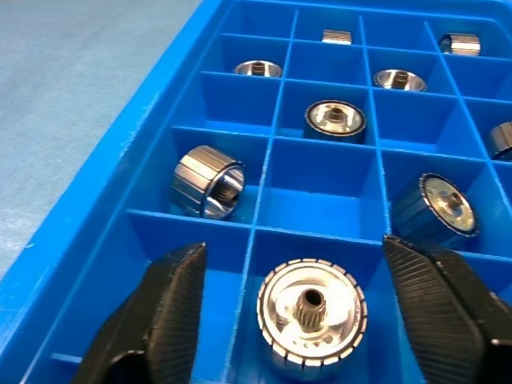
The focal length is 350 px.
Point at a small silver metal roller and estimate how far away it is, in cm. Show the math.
Pixel: (311, 307)
Edge pixels: (291, 261), (335, 371)
Span in the image = sqrt((335 - 291)^2 + (371 - 261)^2) = 118 px
Physical span: about 4.1 cm
Depth = focal length * physical span / span in the image = 350 * 4.1 / 118 = 12.2 cm
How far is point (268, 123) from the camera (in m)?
0.230
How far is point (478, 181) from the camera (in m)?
0.168
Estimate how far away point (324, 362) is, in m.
0.116
